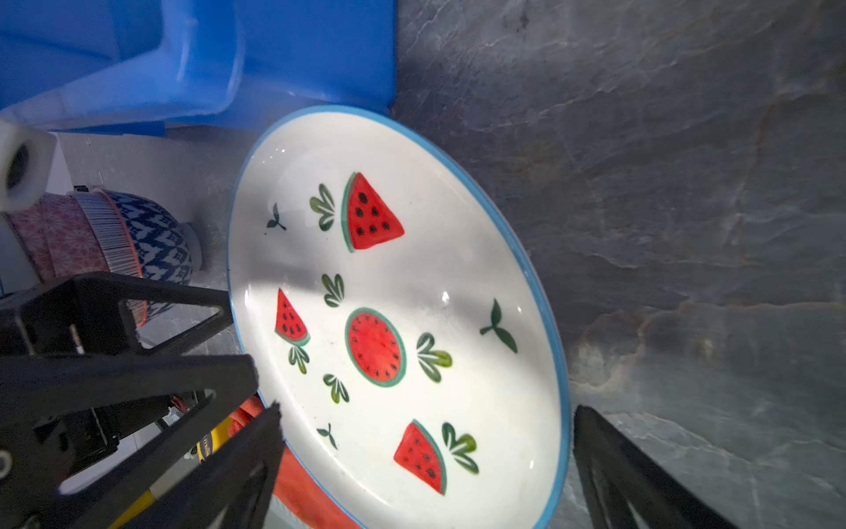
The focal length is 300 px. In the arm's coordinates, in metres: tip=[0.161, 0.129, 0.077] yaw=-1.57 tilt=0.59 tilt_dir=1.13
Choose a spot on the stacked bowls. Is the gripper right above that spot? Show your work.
Stacked bowls: pixel (155, 243)
Going straight down, the gripper lands at: (464, 372)
Offset right in the picture ~ -0.275 m
Offset up in the picture ~ 0.023 m
Picture right, in the arm's axes = (cos(yaw), sin(yaw)) = (cos(-1.57), sin(-1.57)) = (0.001, -1.000)
Picture up, in the arm's axes = (-sin(yaw), cos(yaw)) = (1.000, 0.001)
Move = offset right * picture right + offset up * picture up = -0.275 * (0.001, -1.000) + 0.023 * (1.000, 0.001) = (0.023, 0.275) m
New position = tip + move = (0.161, 0.129) + (0.023, 0.275) = (0.184, 0.404) m
Distance to move = sqrt(0.023**2 + 0.275**2) = 0.276 m
Lined up (within 0.02 m)? 0.276 >= 0.02, so no
